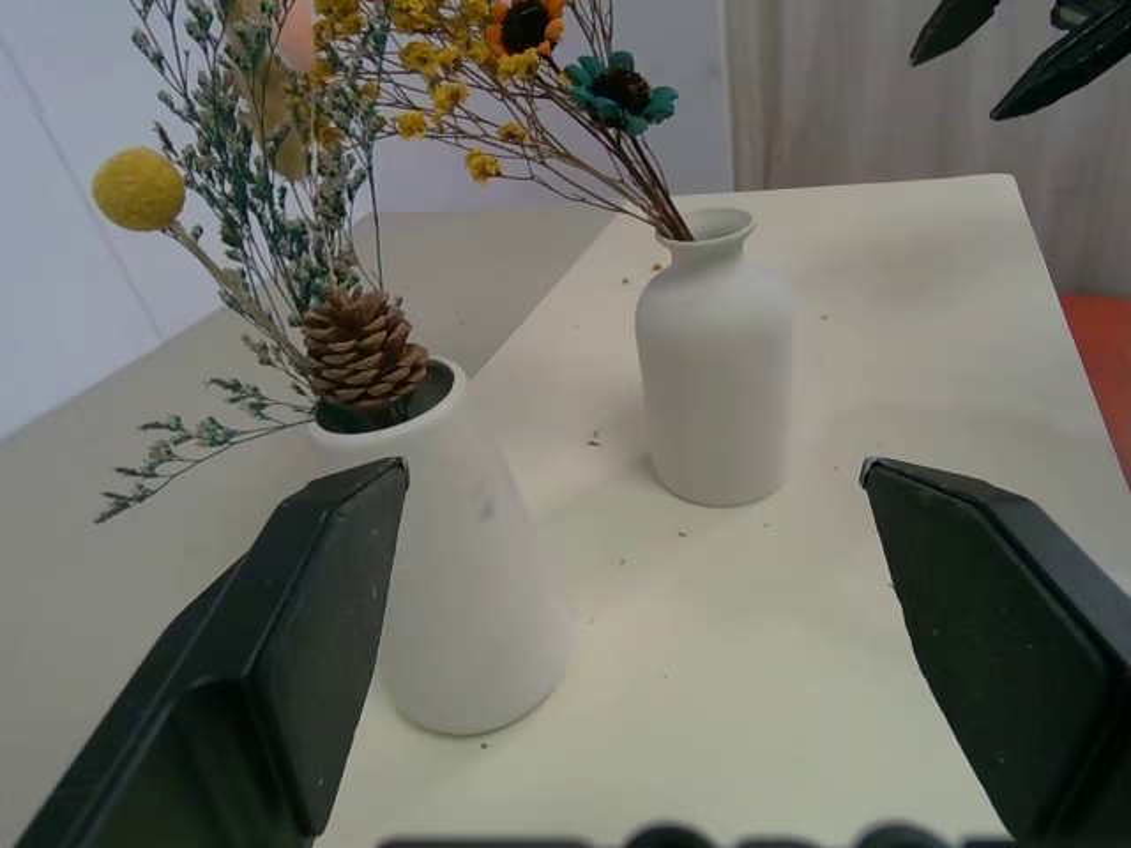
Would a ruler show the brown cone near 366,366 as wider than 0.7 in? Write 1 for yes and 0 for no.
1
